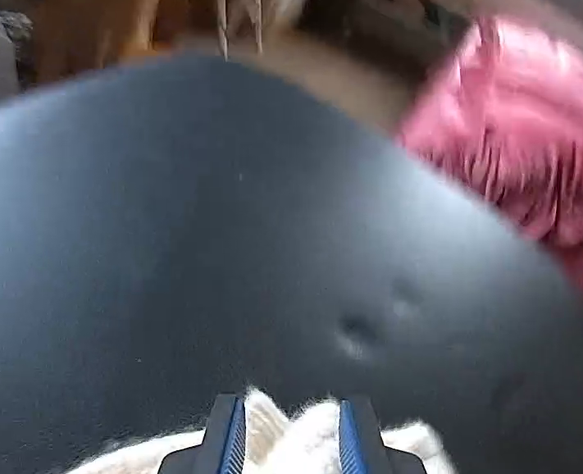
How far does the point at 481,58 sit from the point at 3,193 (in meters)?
1.202

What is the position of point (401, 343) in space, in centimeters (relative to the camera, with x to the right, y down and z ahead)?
(7.2, 6.9, 31.9)

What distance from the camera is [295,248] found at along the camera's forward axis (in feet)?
1.153

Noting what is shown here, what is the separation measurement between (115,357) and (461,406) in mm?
213

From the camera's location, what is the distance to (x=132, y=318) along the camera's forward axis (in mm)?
263

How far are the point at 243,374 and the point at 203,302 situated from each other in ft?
0.167

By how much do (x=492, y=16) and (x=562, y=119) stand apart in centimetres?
151.7

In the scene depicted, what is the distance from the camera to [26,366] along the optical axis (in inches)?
8.64

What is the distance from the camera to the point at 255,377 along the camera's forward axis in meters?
0.264

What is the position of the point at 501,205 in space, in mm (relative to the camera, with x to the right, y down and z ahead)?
(352, -57, 796)

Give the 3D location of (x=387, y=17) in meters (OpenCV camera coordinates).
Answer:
(0.476, -1.102, 2.325)

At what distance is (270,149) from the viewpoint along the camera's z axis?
1.415ft

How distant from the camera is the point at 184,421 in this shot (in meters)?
0.231

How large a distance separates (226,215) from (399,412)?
0.176 metres

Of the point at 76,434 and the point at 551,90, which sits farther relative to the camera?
the point at 551,90

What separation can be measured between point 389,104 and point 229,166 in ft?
5.786

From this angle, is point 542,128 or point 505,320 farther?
point 542,128

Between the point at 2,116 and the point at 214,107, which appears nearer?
the point at 2,116

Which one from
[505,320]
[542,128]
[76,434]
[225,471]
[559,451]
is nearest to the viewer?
[225,471]

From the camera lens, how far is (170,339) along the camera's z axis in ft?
0.862

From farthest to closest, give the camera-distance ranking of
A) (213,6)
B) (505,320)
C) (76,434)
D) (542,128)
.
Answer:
1. (213,6)
2. (542,128)
3. (505,320)
4. (76,434)

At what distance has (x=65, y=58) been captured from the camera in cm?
100.3

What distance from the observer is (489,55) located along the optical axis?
1204 mm
